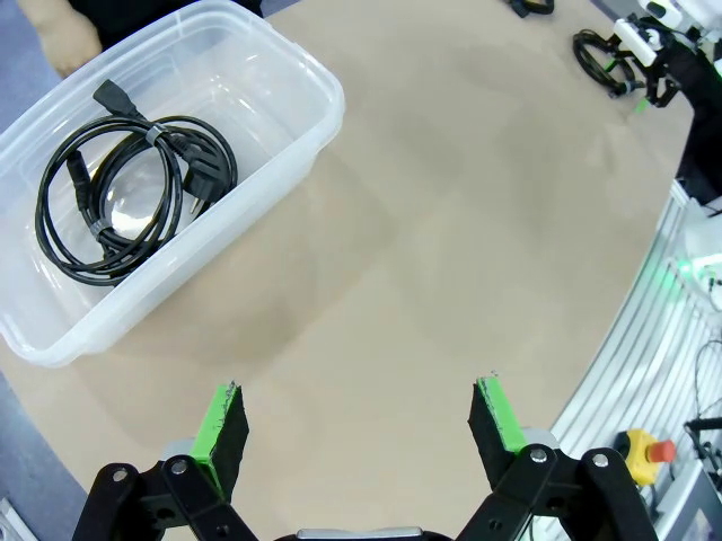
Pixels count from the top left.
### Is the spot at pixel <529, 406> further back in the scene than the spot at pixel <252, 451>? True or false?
true

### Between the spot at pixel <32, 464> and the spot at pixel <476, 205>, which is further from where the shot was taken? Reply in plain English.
I think the spot at pixel <32, 464>.

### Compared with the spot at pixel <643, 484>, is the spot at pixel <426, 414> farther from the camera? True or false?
false

